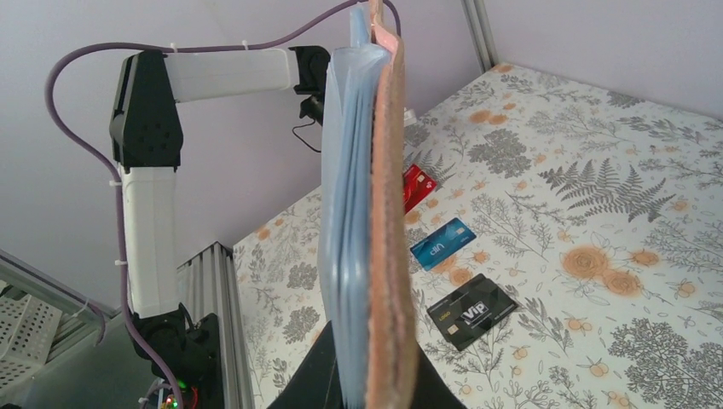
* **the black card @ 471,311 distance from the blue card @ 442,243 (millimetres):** 118
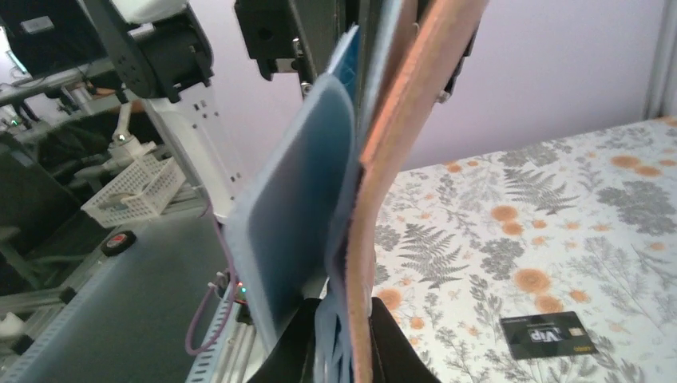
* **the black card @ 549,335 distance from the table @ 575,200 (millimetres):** 260
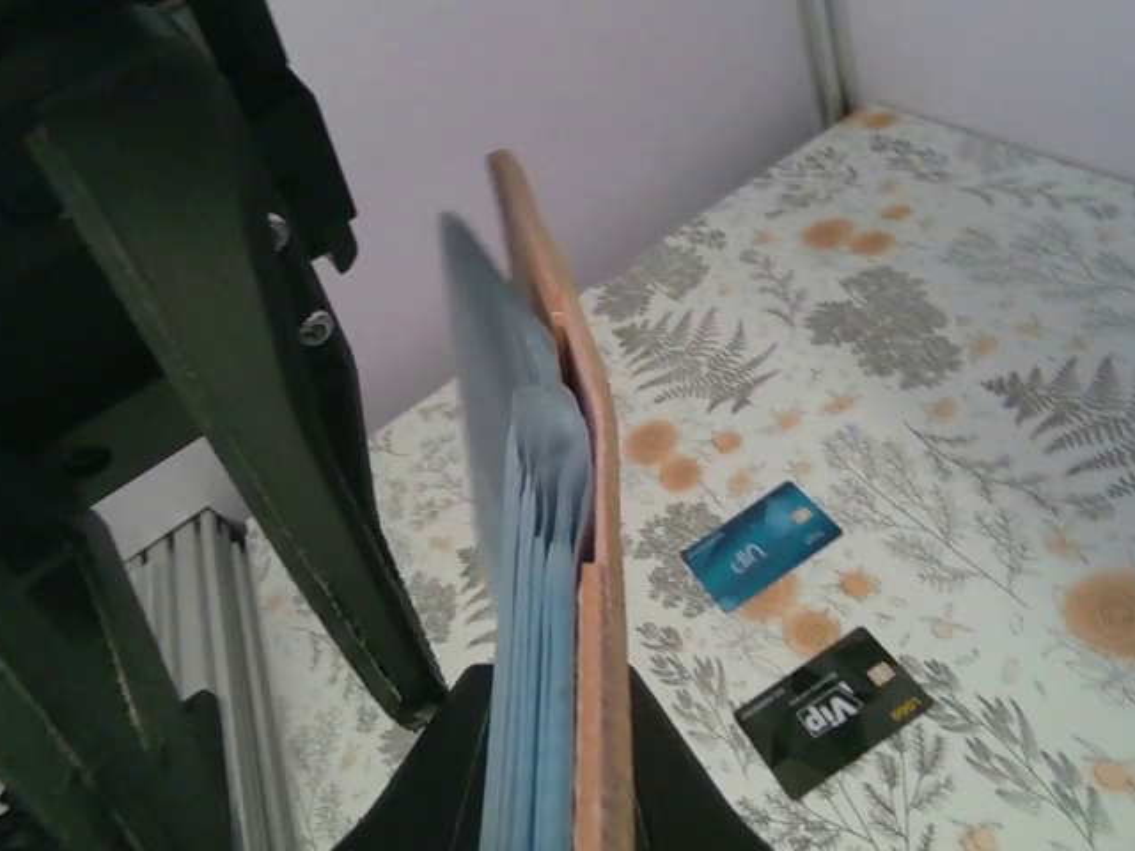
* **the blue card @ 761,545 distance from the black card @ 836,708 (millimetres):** 107
